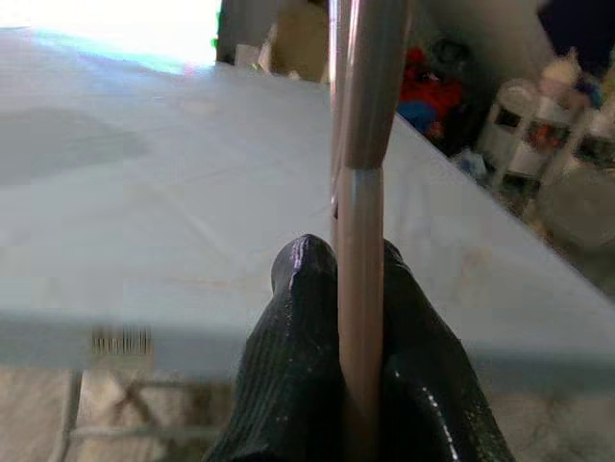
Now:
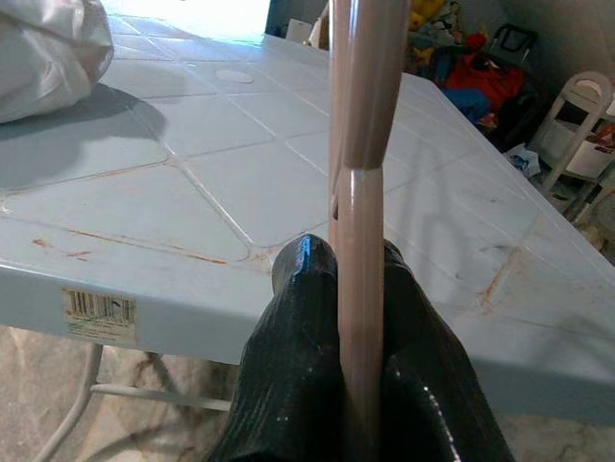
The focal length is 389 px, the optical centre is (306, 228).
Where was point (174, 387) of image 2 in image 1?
[157, 422]
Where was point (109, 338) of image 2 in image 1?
[119, 370]
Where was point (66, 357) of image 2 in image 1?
[38, 406]
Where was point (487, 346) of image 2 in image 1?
hidden
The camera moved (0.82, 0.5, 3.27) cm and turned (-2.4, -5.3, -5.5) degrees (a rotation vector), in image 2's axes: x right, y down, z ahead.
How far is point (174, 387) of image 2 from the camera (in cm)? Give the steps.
Match in image 1: (157, 422)
Lens distortion: small
Corrected for the turn = (157, 422) rotated by (2.4, 5.3, 5.5) degrees = (183, 384)
Shift in x = 183 - 174 = 9 px, too small to triangulate
Estimated depth: about 87.4 cm
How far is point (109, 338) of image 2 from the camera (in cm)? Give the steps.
Match in image 1: (119, 370)
Lens distortion: small
Corrected for the turn = (119, 370) rotated by (2.4, 5.3, 5.5) degrees = (152, 331)
Shift in x = 152 - 109 = 43 px
Pixels from centre = 152 - 306 = -154 px
Depth = (focal length * move right - pixels from centre * move ahead) / shift = (389 * 0.82 - (-154) * 3.27) / 43 = (318.98 - (-503.58)) / 43 = 822.56 / 43 = 19.1 cm
